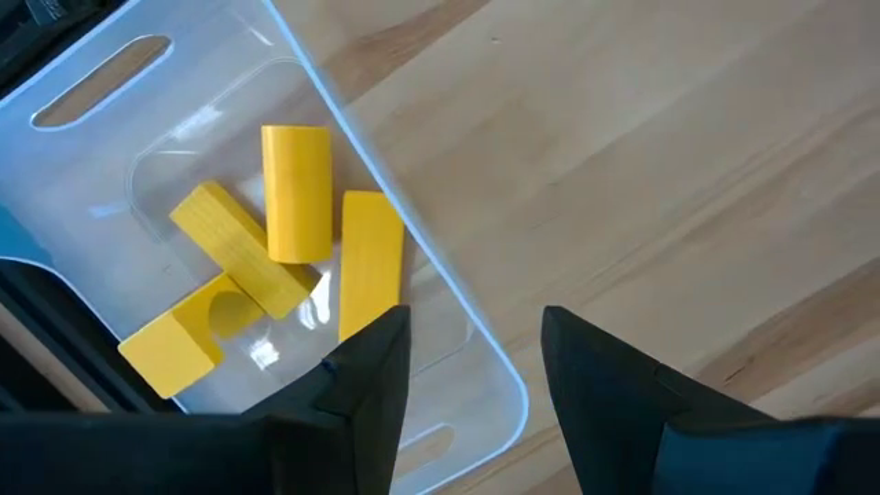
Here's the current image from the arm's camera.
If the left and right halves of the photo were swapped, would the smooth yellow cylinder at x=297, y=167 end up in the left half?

No

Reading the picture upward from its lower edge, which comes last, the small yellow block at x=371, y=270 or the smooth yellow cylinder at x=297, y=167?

The smooth yellow cylinder

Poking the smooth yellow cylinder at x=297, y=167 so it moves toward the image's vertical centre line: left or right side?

Left

